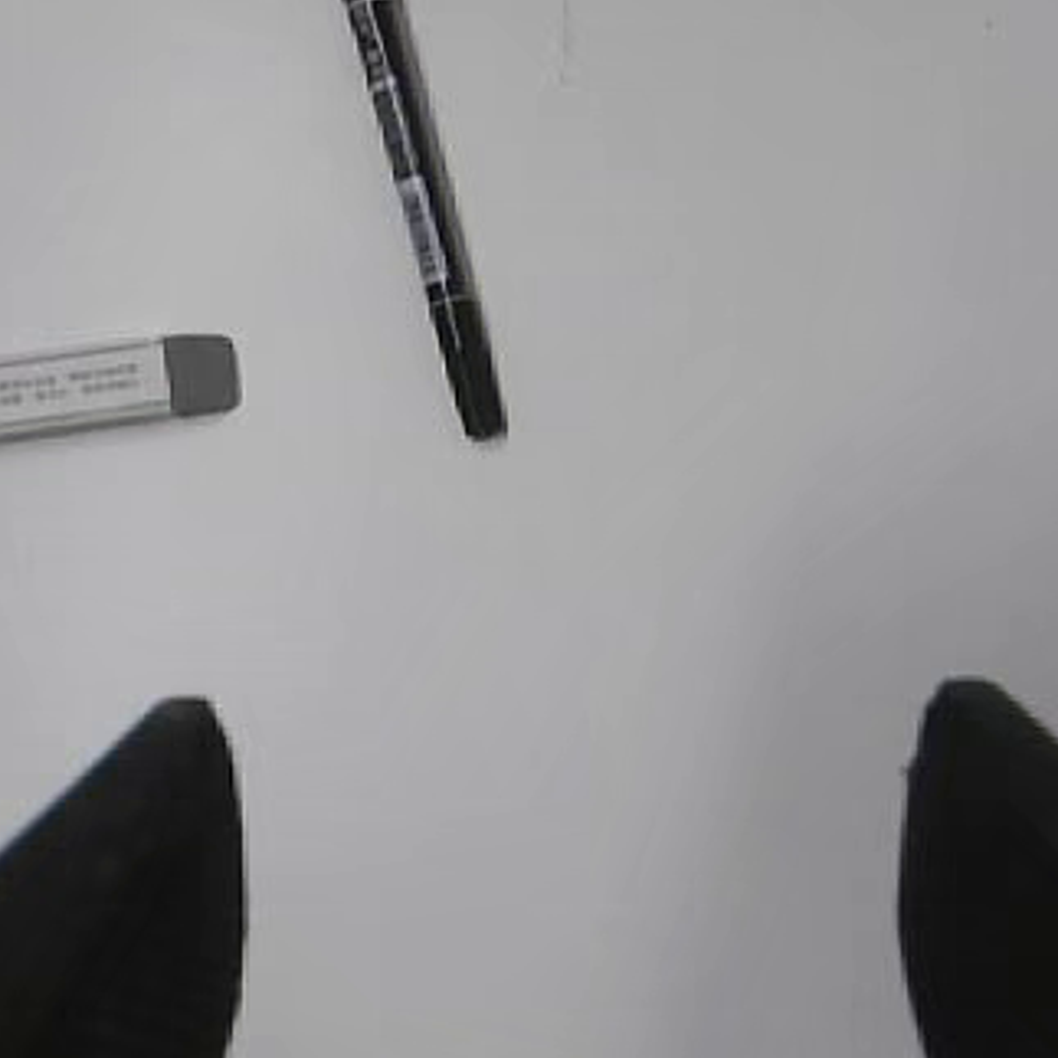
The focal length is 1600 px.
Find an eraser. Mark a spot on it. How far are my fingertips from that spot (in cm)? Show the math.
Where the fingertips would meet: pixel (578, 811), depth ≈ 12.1 cm
Eraser: pixel (185, 375), depth ≈ 31.4 cm
Forward = object depth − fingertip depth = 31.4 − 12.1 = 19.3 cm
Right of the fingertips ≈ -7.9 cm
Down from the fingertips ≈ -4.5 cm
Distance = √(forward² + right² + down²) = √(19.3² + (-7.9)² + (-4.5)²) = 21.3 cm
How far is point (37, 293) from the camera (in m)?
0.324
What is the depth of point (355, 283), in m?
0.324
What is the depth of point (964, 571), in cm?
32.1
